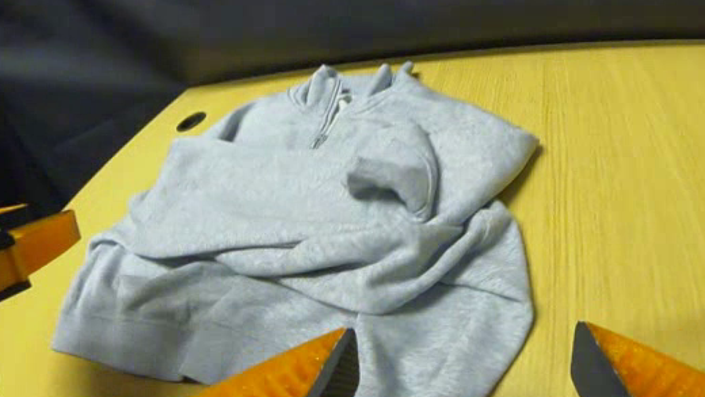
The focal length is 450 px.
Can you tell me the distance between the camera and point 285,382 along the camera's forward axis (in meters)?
0.119

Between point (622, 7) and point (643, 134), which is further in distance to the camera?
point (622, 7)

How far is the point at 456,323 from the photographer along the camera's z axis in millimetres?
260

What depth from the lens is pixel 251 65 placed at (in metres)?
0.702

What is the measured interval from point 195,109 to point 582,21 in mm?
633

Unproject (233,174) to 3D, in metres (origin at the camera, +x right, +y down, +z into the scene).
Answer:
(-0.124, -0.026, 0.440)

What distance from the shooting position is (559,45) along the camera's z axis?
1.665ft

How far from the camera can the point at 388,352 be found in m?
0.253

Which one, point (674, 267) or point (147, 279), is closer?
point (674, 267)

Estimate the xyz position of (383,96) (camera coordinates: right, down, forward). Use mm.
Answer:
(31, -127, 468)

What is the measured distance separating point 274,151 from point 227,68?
0.348 metres

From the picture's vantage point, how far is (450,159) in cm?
34.4

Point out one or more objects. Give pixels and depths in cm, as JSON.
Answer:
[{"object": "rumpled grey fleece garment", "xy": [324, 256], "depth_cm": 28.8}]

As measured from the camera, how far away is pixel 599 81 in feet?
1.360

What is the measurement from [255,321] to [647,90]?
457 millimetres

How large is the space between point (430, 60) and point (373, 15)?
4.38 inches

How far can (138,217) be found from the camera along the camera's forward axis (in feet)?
1.338

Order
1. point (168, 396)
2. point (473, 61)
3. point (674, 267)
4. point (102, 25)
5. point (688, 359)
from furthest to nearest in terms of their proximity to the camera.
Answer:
point (102, 25) → point (473, 61) → point (168, 396) → point (674, 267) → point (688, 359)
